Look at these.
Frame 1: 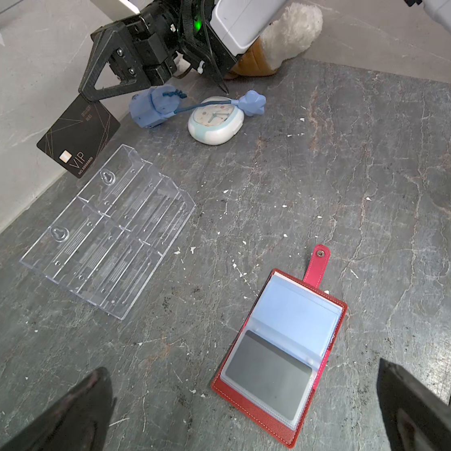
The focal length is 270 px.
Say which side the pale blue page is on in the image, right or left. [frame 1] right
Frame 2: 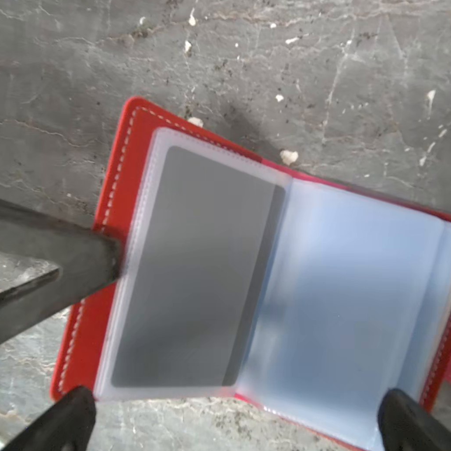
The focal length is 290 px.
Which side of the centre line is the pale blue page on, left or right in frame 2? right
